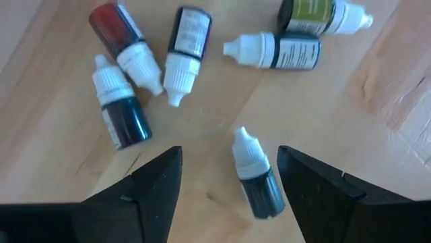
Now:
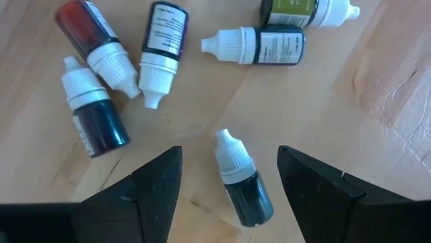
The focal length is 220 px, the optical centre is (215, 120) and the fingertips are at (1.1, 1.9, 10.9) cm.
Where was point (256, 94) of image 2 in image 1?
[271, 95]
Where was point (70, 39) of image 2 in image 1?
[101, 38]
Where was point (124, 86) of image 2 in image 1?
[149, 84]
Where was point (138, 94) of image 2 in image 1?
[162, 92]
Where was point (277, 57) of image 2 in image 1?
[294, 63]
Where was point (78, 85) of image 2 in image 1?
[107, 82]
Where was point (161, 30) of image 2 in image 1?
[187, 33]
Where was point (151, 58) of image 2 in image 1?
[176, 59]
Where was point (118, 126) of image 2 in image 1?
[142, 121]
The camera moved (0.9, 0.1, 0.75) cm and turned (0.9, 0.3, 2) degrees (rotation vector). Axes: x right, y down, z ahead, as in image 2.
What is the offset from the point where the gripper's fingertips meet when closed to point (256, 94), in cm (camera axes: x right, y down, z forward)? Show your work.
Match in image 1: (271, 95)
Lens distortion: small
With the camera's turn undone = (271, 95) rotated by (-0.9, -0.3, -2) degrees = (269, 97)
Parallax in x = 269 − 256 = 13 px
Pixels from centre = 269 − 215 = 54 px
Depth = (focal length × move right − pixels from centre × move ahead) / parallax = (220 × 0.9 − 54 × 0.75) / 13 = (198 − 40.5) / 13 = 157.5 / 13 = 12.1 cm
Right of the camera = (x − centre x) × depth / focal length = (256 − 215) × 12.1 / 220 = 2.3 cm
Down from the camera = (y − centre y) × depth / focal length = (94 − 120) × 12.1 / 220 = -1.4 cm
Offset = (right, down, depth) − fingertips = (2.3, -1.4, 12.1) − (1.1, 1.9, 10.9) = (1.2, -3.3, 1.2) cm
Between the fingers? no
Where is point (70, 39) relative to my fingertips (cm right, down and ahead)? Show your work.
Match in image 1: (101, 38)
Lens distortion: small
With the camera's turn undone = (101, 38) rotated by (-0.9, -0.3, -2) degrees = (97, 46)
Parallax in x = 97 − 70 = 27 px
Pixels from centre = 97 − 215 = -118 px
Depth = (focal length × move right − pixels from centre × move ahead) / parallax = (220 × 0.9 − (-118) × 0.75) / 27 = (198 − (-88.5)) / 27 = 286.5 / 27 = 10.6 cm
Right of the camera = (x − centre x) × depth / focal length = (70 − 215) × 10.6 / 220 = -7.0 cm
Down from the camera = (y − centre y) × depth / focal length = (39 − 120) × 10.6 / 220 = -3.9 cm
Offset = (right, down, depth) − fingertips = (-7.0, -3.9, 10.6) − (1.1, 1.9, 10.9) = (-8.1, -5.8, -0.3) cm
Between the fingers? no
